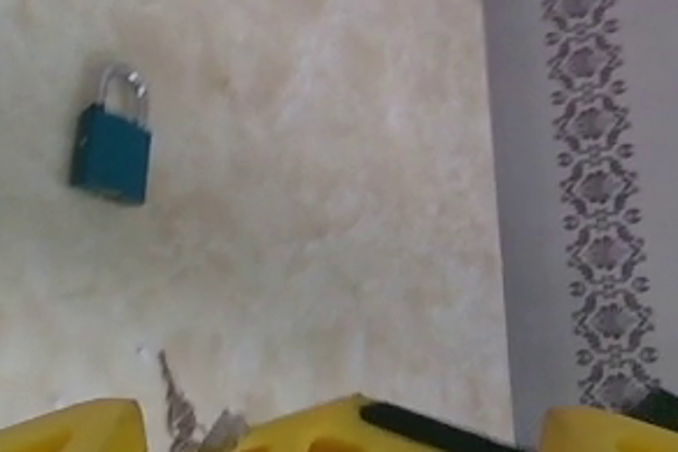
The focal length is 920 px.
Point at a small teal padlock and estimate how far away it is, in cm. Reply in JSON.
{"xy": [110, 147], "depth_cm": 39.9}
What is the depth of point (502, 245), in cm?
86.1
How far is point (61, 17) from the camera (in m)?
0.404
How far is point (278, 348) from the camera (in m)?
0.499
